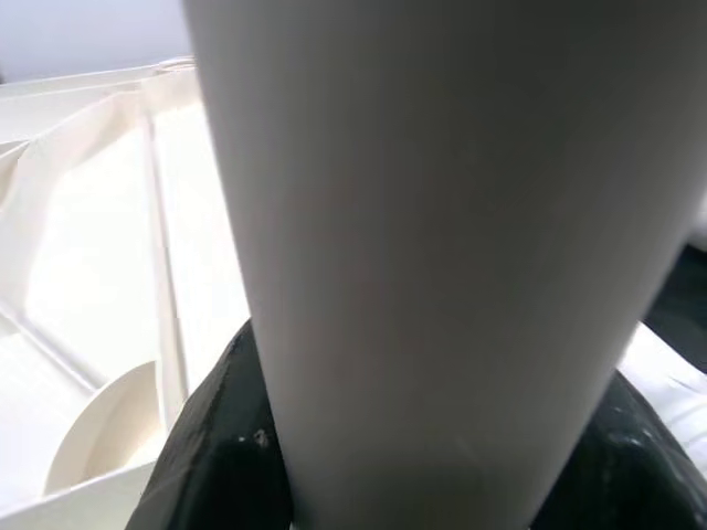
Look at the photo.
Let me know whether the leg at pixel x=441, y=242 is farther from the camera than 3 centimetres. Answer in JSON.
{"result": true}
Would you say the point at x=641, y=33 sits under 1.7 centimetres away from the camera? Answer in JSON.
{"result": false}
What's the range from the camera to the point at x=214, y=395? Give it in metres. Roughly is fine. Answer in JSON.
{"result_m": 0.06}
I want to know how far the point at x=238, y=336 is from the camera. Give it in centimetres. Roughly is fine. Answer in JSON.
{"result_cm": 7}
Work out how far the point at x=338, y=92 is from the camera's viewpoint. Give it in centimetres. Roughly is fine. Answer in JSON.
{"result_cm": 4}
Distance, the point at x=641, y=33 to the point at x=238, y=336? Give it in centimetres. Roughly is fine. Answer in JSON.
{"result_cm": 6}
